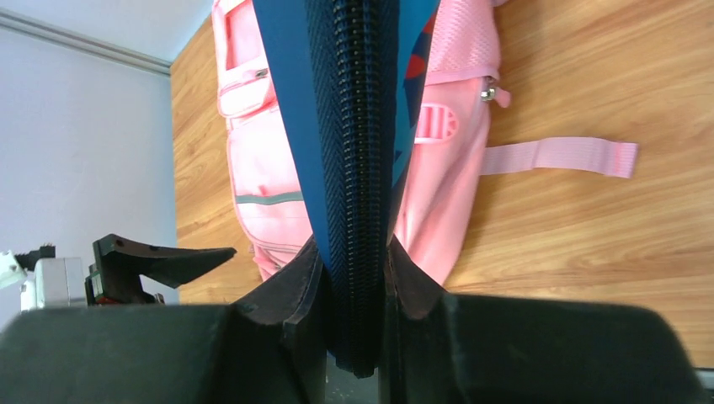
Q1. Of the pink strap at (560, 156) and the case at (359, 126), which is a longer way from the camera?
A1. the pink strap

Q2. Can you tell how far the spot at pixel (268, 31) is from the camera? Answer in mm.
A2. 83 mm

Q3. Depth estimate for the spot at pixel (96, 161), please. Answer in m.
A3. 0.810 m

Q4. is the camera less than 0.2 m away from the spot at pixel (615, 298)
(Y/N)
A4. N

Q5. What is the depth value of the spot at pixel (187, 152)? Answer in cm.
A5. 83.5 cm

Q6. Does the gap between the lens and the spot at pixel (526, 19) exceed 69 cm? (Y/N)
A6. N

